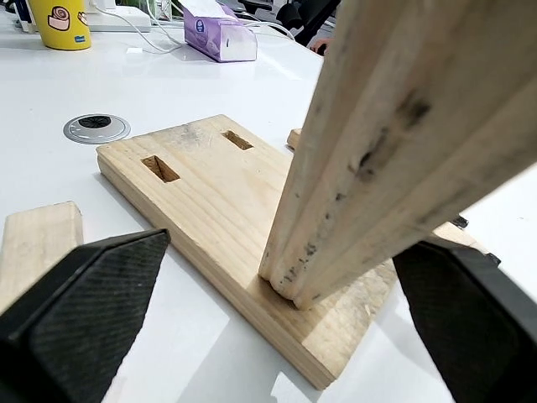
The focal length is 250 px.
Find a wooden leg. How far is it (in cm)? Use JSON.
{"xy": [420, 123], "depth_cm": 4.6}
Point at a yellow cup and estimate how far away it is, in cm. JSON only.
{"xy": [60, 18], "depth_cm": 36.8}
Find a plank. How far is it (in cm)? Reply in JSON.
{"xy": [42, 234], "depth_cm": 14.5}
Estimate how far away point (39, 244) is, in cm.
14.1
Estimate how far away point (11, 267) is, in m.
0.129
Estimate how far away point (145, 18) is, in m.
0.530
